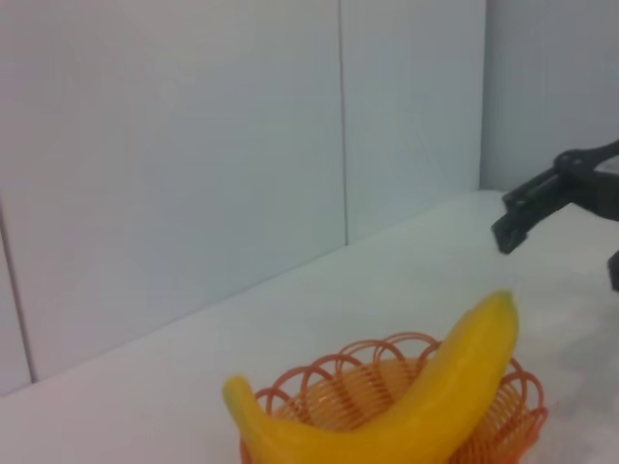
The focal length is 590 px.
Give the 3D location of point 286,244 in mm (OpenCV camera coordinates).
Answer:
(-17, 10, 620)

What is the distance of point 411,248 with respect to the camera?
2.234 ft

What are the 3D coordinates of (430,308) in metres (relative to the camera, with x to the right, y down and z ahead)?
(0.114, 0.066, 0.524)

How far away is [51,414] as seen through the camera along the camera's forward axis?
409 mm

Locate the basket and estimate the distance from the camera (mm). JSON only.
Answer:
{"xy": [503, 411], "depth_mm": 340}

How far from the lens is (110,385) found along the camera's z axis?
1.441ft

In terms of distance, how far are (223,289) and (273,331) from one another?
86 mm

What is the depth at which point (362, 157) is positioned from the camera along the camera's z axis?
687mm

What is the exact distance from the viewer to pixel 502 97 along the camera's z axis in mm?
882

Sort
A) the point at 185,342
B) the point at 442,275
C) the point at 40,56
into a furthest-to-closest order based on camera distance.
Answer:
1. the point at 442,275
2. the point at 185,342
3. the point at 40,56

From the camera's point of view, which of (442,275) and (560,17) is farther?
(560,17)

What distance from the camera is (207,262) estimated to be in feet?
1.782

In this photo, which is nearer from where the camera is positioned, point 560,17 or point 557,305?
point 557,305

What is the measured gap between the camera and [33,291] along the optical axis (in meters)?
0.427

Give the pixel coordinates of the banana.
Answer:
(406, 411)

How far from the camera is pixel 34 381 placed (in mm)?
447

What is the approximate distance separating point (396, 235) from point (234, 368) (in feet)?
1.133

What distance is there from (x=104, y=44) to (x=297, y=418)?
0.959ft

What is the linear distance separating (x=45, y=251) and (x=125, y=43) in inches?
6.42
